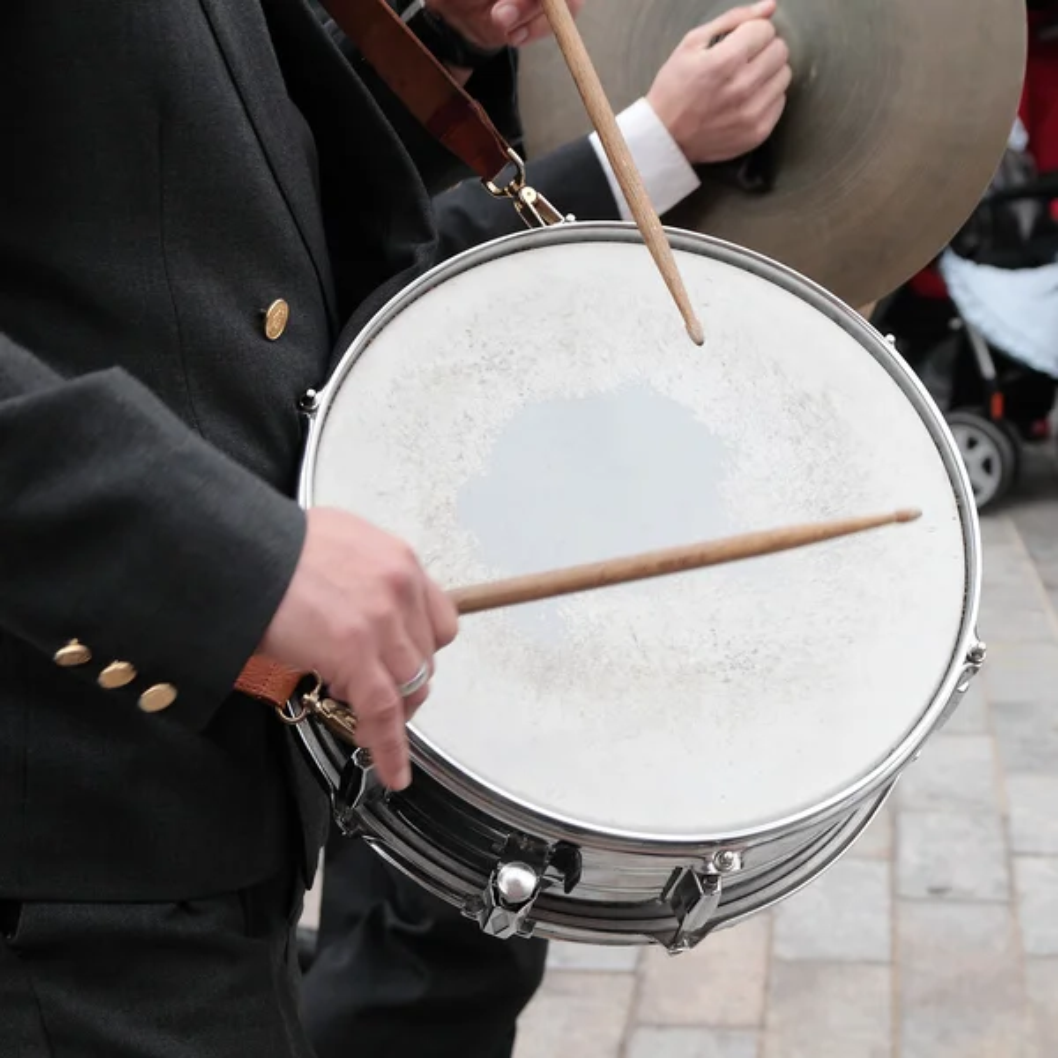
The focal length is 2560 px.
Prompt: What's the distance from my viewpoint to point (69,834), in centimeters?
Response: 125.7

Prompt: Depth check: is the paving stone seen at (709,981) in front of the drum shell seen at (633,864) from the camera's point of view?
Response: No

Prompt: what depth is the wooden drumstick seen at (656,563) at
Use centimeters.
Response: 120.3

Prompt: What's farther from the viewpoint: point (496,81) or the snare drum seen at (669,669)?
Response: point (496,81)

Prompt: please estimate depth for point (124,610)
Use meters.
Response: 1.132

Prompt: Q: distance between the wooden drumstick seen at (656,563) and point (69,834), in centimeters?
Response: 32.0

